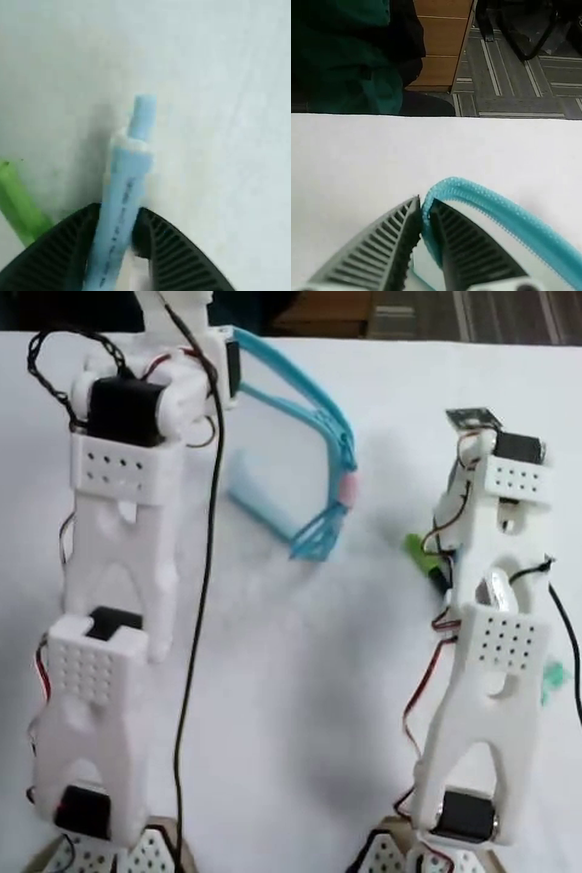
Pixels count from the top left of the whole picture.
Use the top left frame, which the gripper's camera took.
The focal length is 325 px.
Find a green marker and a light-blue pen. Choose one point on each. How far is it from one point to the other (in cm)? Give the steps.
Green marker: pixel (10, 198), depth ≈ 12.3 cm
Light-blue pen: pixel (129, 167), depth ≈ 10.8 cm
Gap across the image ≈ 4.6 cm
Depth gap = 12.3 - 10.8 = 1.5 cm
Straight-line distance = √(gap across the image² + depth gap²) = √(4.6² + 1.5²) = 4.8 cm
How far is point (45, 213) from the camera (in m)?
0.135
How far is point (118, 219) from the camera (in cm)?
11.5
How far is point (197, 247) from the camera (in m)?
0.107
